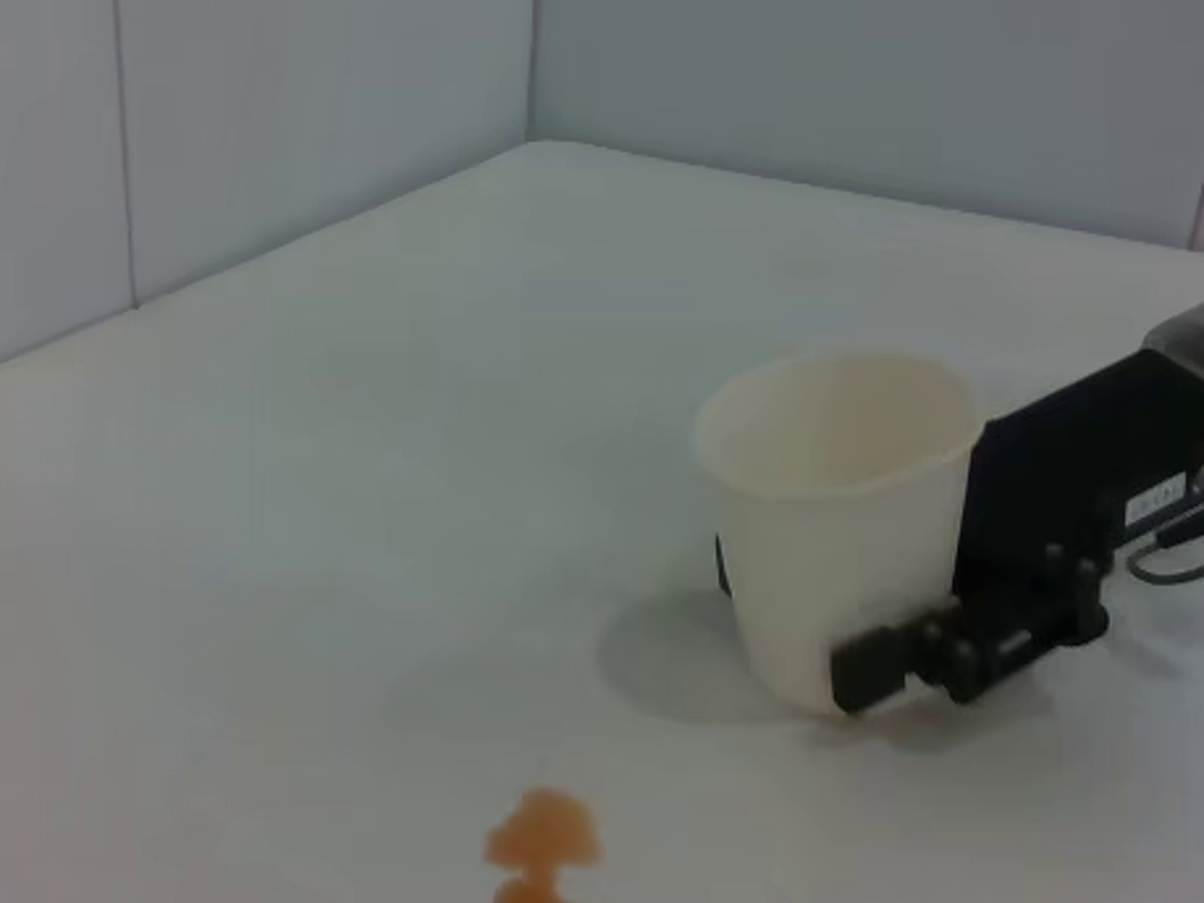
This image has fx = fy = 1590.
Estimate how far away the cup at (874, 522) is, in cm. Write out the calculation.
Actual size ≈ 6.4 cm
Opposite edges: (720, 558), (961, 503)
Apparent size = √((961 − 720)² + (558 − 503)²) = 247 px
Distance = focal length × actual size ÷ apparent size = 1590 × 6.4 ÷ 247 = 41.2 cm
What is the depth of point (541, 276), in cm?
74.0
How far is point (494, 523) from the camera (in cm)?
51.8
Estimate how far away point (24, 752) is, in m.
0.394
